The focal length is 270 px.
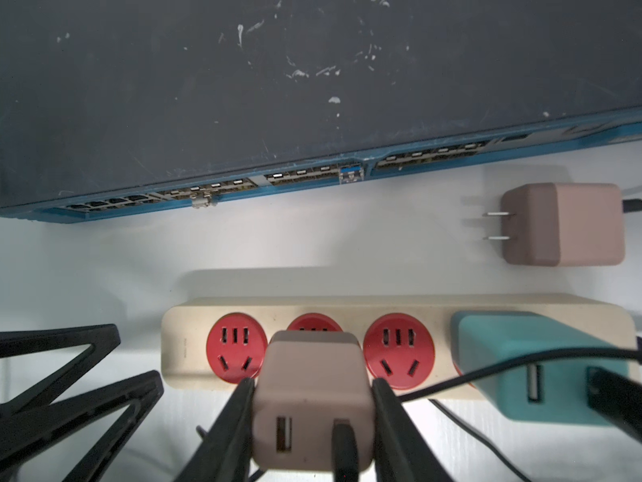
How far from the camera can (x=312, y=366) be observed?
0.324 feet

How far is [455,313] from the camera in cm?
14.3

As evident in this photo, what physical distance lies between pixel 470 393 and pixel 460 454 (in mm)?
54

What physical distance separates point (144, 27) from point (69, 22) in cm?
5.2

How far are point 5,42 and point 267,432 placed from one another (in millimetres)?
267

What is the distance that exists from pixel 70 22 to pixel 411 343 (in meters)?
0.270

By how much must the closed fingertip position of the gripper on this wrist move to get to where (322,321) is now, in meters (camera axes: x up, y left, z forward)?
(0.008, -0.003, 0.053)

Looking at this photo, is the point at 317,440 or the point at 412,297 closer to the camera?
the point at 317,440

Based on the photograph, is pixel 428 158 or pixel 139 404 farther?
pixel 428 158

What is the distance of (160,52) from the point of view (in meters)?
0.153

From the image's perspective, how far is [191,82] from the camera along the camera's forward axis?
151 millimetres

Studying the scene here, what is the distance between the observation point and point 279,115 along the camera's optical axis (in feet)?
0.474

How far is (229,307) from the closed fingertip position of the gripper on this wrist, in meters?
0.081

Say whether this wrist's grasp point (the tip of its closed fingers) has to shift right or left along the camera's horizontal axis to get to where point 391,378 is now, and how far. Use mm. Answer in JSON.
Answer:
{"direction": "right", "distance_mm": 40}

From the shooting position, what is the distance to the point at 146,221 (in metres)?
0.196

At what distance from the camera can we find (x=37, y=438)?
0.096 meters

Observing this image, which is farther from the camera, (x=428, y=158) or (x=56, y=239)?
(x=56, y=239)

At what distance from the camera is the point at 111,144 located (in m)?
0.154

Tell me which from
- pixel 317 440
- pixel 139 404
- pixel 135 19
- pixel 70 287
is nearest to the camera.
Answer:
pixel 317 440

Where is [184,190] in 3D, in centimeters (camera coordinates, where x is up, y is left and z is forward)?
(3.0, 8.7, 16.9)

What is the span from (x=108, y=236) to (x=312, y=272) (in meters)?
0.157

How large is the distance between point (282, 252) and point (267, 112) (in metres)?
0.082

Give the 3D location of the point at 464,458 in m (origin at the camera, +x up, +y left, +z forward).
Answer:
(-0.122, -0.086, 0.167)

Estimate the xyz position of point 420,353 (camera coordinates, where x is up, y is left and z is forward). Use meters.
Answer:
(-0.054, -0.052, 0.144)

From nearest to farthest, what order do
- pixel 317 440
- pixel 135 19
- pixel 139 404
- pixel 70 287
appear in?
pixel 317 440, pixel 139 404, pixel 135 19, pixel 70 287

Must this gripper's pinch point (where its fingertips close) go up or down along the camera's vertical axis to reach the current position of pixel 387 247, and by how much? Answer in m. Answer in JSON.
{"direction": "up", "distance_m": 0.046}

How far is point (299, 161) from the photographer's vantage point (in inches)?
5.61
